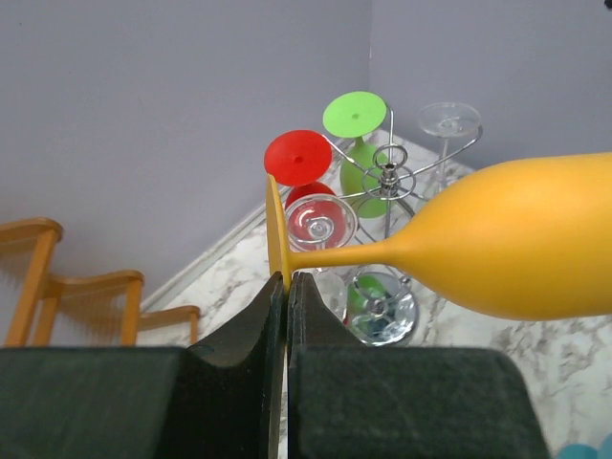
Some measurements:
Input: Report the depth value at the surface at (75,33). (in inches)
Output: 16.7 in
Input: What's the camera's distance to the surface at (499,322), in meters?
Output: 0.619 m
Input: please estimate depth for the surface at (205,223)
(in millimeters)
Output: 736 mm
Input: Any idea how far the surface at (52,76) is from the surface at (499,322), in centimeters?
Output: 72.2 cm
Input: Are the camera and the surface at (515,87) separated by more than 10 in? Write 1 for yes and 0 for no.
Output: 1
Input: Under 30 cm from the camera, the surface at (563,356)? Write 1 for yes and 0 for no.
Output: 0
